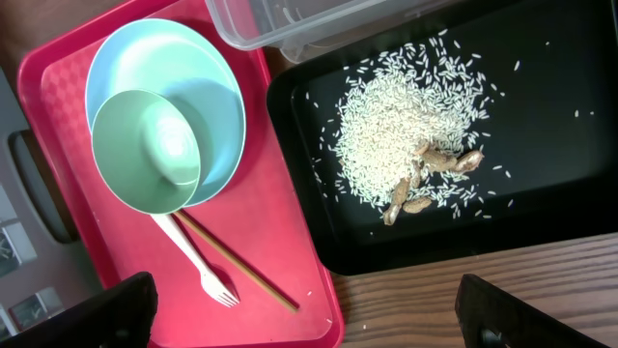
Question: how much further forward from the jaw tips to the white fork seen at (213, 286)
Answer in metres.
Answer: Estimated 0.207 metres.

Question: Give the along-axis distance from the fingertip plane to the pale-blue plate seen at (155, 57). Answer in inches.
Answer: Still 10.2 inches.

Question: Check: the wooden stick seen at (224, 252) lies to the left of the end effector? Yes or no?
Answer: Yes

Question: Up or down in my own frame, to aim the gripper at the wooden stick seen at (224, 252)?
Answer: In the gripper's frame, the vertical direction toward the wooden stick seen at (224, 252) is down.

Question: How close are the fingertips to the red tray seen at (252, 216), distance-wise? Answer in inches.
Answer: roughly 9.8 inches

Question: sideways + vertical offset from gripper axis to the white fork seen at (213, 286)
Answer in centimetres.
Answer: The sideways and vertical offset from the gripper's axis to the white fork seen at (213, 286) is 11.0 centimetres left and 20.3 centimetres down.

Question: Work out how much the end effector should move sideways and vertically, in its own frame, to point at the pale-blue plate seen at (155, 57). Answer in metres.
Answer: It's 0.152 metres left and 0.047 metres up in the gripper's frame.

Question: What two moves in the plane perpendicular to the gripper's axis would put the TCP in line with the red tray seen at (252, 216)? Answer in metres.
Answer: The alignment correction needed for the red tray seen at (252, 216) in the end effector's frame is 0.059 metres left and 0.110 metres down.

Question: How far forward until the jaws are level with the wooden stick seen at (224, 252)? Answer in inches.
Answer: Close to 8.3 inches.

